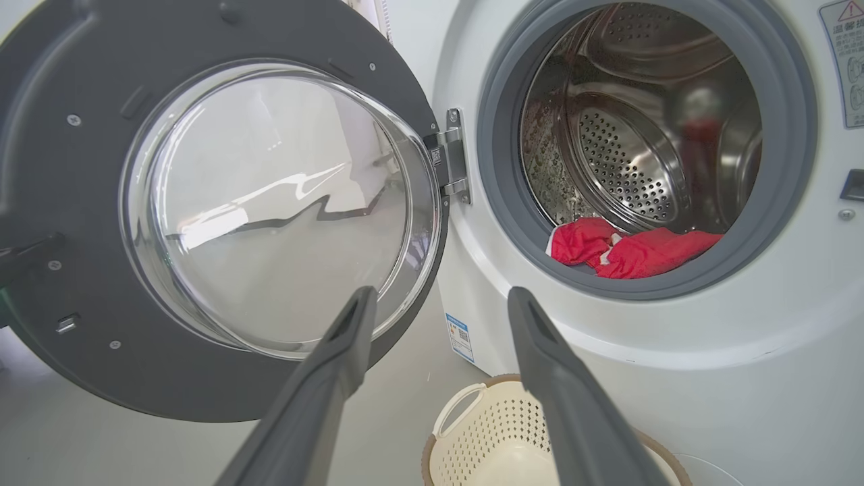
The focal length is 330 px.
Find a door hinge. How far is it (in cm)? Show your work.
Location: (445, 146)
Edge pixels: (431, 159), (465, 155)
Size in pixels = √((465 − 431)² + (159 − 155)²) = 34 px
Actual size ≈ 5.4 cm
Depth = focal length × actual size ÷ size in pixels = 330 × 5.4 ÷ 34 = 52.4 cm
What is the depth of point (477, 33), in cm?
39.6
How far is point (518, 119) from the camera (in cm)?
48.5
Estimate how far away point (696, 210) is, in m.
0.62
